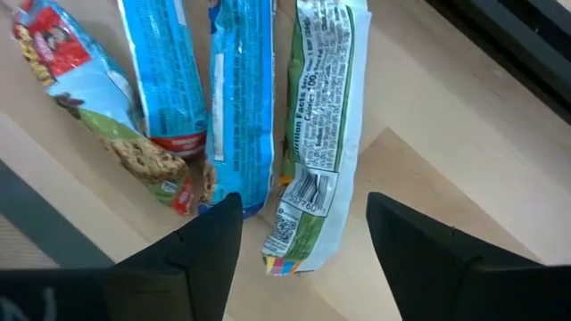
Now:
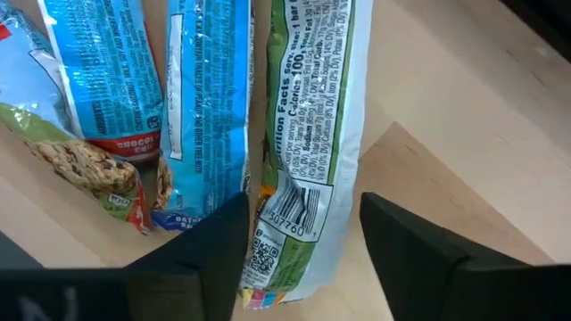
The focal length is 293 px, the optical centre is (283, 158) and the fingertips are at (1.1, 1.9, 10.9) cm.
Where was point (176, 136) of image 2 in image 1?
[219, 143]
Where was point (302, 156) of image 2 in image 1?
[315, 150]
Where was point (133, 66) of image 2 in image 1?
[186, 82]
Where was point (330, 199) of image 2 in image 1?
[336, 183]
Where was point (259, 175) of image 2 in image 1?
[279, 168]
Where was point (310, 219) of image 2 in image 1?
[320, 198]
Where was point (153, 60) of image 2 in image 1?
[199, 78]
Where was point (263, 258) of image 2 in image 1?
[284, 229]
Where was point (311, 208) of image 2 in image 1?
[322, 190]
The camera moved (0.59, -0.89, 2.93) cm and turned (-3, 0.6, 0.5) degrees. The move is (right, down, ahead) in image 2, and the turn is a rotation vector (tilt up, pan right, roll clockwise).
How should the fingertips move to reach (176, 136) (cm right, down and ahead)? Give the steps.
Same point in image 1: (219, 143)
Lens distortion: small
Without the rotation = (219, 143) rotated by (3, -0.6, -0.5) degrees = (215, 128)
Disparity in x = 215 − 176 = 39 px
Pixels from centre = 215 − 283 = -68 px
Depth = (focal length × move right − pixels from centre × move ahead) ÷ disparity = (293 × 0.59 − (-68) × 2.93) ÷ 39 = (172.87 − (-199.24)) ÷ 39 = 372.11 ÷ 39 = 9.5 cm
Right of the camera = (x − centre x) × depth ÷ focal length = (176 − 283) × 9.5 ÷ 293 = -3.5 cm
Down from the camera = (y − centre y) × depth ÷ focal length = (136 − 158) × 9.5 ÷ 293 = -0.7 cm
Offset = (right, down, depth) − fingertips = (-3.5, -0.7, 9.5) − (1.1, 1.9, 10.9) = (-4.6, -2.6, -1.4) cm
Would the fingertips close on that exact spot? no
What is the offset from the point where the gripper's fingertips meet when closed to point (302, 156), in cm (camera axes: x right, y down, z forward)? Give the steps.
Same point in image 1: (315, 150)
Lens distortion: small
Without the rotation = (315, 150) rotated by (3, -0.6, -0.5) degrees = (312, 134)
Disparity in y = 134 − 156 = -22 px
Pixels from centre = 134 − 158 = -24 px
Depth = (focal length × move down − pixels from centre × move ahead) ÷ disparity = (293 × (-0.89) − (-24) × 2.93) ÷ (-22) = (-260.77 − (-70.32)) ÷ (-22) = -190.45 ÷ (-22) = 8.7 cm
Right of the camera = (x − centre x) × depth ÷ focal length = (302 − 283) × 8.7 ÷ 293 = 0.6 cm
Down from the camera = (y − centre y) × depth ÷ focal length = (156 − 158) × 8.7 ÷ 293 = -0.1 cm
Offset = (right, down, depth) − fingertips = (0.6, -0.1, 8.7) − (1.1, 1.9, 10.9) = (-0.5, -2.0, -2.2) cm
Would the fingertips close on that exact spot? no
